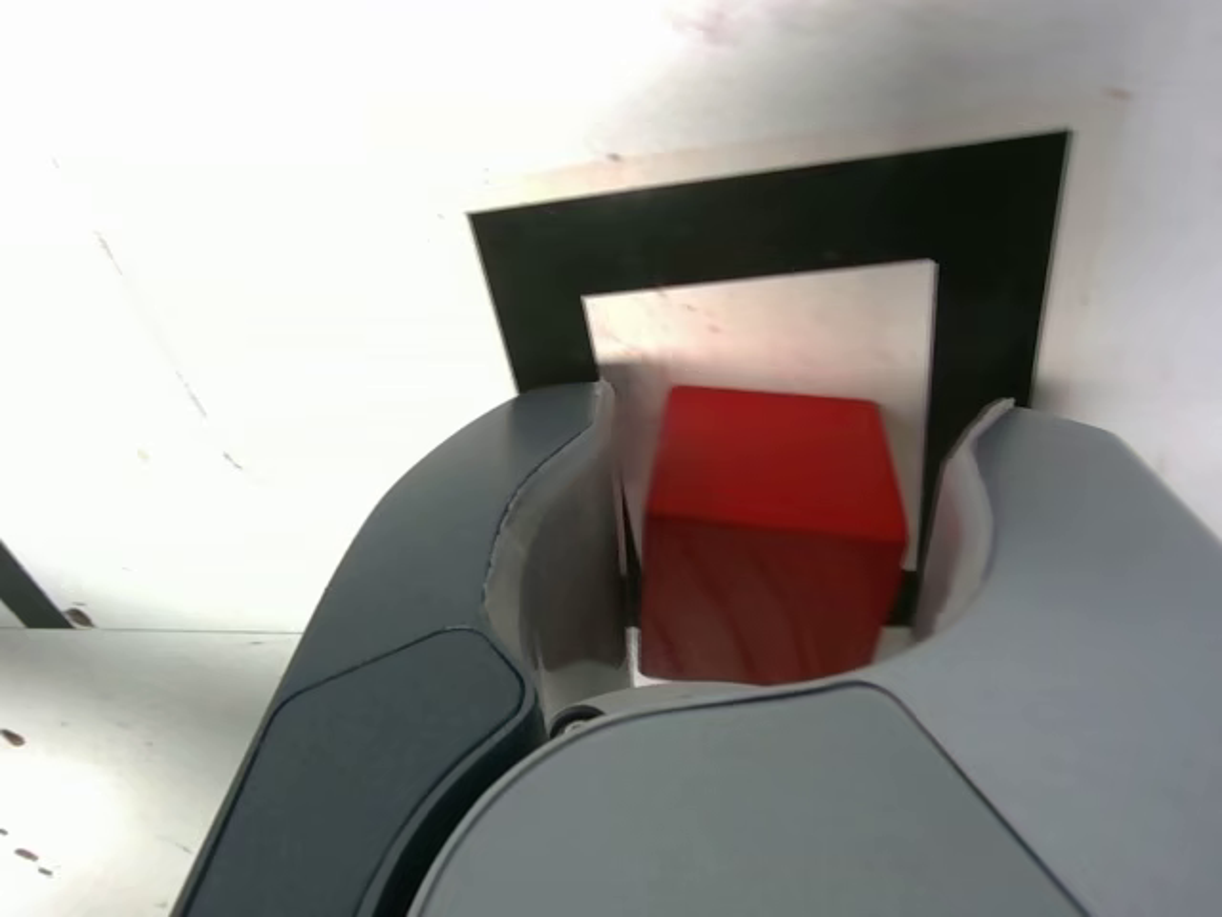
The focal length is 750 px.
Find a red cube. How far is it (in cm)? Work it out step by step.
Location: (774, 514)
Opposite edges: (644, 531), (905, 544)
Apparent span = sqrt((905 - 644)**2 + (544 - 531)**2) = 261 px
Physical span ~ 3.9 cm
Depth = focal length * physical span / apparent span = 750 * 3.9 / 261 = 11.2 cm
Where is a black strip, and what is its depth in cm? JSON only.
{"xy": [969, 209], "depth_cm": 11.9}
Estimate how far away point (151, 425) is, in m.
0.178
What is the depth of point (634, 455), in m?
0.157
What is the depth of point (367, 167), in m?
0.132
